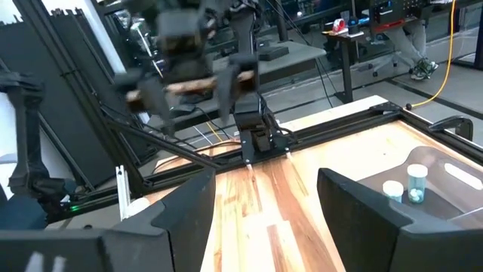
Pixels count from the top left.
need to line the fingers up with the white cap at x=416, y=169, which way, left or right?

The answer is right.

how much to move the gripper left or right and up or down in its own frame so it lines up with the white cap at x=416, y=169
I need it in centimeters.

Go 25.9 centimeters right and 13.2 centimeters down.

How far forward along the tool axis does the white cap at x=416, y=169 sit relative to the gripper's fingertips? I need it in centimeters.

24.8 centimeters.

